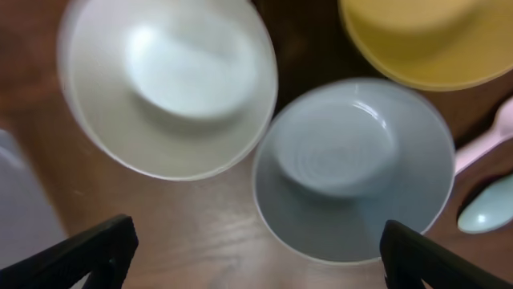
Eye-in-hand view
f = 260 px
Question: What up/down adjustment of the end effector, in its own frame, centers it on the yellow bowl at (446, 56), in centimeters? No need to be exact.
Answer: up: 5cm

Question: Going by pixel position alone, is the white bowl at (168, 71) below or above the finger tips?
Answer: above

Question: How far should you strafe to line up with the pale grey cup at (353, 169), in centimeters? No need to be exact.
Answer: right: 8cm

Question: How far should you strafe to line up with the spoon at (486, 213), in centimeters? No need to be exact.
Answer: right: 18cm

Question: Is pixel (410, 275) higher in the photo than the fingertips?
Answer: no

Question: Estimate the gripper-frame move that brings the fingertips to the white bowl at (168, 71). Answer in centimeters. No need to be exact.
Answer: left: 6cm, up: 4cm, forward: 12cm

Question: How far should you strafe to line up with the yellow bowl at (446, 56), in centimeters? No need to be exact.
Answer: right: 12cm

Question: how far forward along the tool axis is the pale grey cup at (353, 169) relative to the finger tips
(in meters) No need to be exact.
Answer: 0.11m

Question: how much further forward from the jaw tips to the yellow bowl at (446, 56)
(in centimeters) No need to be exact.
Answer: 10cm

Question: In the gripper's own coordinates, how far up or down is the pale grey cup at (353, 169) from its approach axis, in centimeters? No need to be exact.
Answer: down: 3cm

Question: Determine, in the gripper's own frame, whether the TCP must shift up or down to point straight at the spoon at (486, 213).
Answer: down

